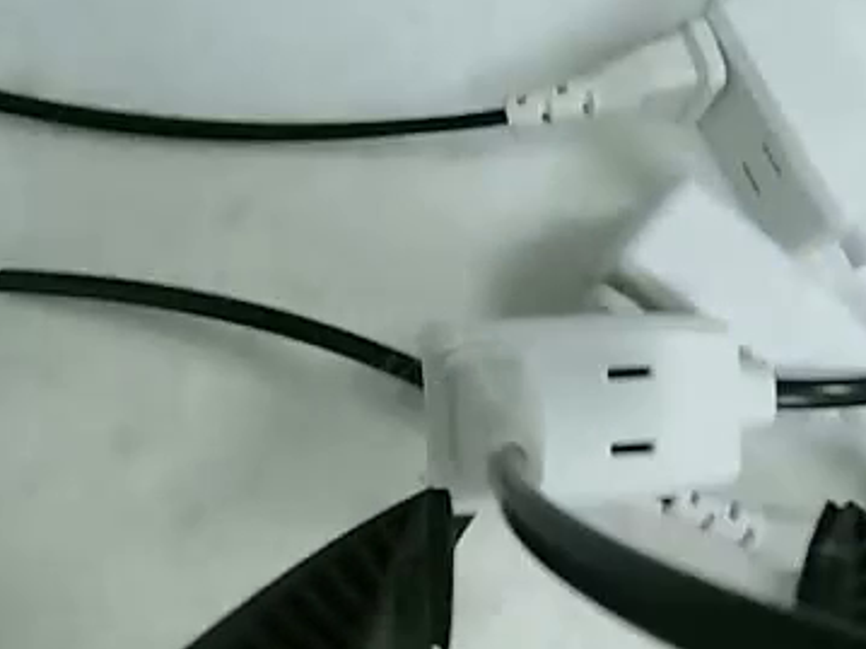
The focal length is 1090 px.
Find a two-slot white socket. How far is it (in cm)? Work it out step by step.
Position in the image: (611, 408)
Opposite edges: (597, 313), (604, 499)
Apparent span = sqrt((604 - 597)^2 + (499 - 313)^2) = 186 px
Actual span ≈ 3.0 cm
Distance = focal length * actual span / apparent span = 1090 * 3.0 / 186 = 17.6 cm
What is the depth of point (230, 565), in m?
0.200
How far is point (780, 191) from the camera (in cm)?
19.9
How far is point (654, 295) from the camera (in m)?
0.188
